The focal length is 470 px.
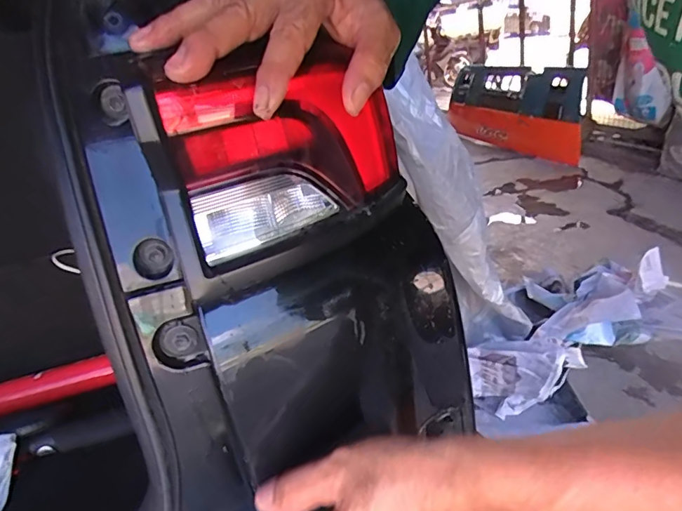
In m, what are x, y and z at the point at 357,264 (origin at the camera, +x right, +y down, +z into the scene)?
(0.012, 0.006, 0.332)

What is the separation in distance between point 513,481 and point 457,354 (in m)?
0.132

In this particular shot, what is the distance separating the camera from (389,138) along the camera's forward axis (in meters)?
0.346

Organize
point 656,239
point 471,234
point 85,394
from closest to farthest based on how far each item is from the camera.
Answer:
point 85,394 < point 471,234 < point 656,239

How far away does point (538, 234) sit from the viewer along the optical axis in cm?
245.4

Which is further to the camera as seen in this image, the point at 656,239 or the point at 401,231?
the point at 656,239

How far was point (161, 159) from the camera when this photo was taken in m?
0.253

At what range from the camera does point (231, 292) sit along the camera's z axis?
0.287m

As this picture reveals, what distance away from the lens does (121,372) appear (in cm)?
30.2

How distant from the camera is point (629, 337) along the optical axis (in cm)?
157.6

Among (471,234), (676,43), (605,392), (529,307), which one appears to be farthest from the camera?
(529,307)

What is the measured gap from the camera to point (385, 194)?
34.4 cm

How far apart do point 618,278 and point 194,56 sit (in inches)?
67.23

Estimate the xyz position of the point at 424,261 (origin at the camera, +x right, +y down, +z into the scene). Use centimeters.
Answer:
(6.4, 0.5, 35.6)

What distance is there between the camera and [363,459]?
28.7 centimetres

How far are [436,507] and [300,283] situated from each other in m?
0.155

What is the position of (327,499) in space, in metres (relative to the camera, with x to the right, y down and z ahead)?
(-0.008, 0.151, 0.288)

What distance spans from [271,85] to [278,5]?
0.055 meters

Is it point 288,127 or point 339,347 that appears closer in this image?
point 288,127

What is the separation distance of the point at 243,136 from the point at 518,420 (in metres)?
1.357

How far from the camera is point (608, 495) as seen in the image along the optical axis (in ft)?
0.794

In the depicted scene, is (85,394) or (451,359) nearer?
(451,359)

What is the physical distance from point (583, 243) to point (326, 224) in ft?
8.103
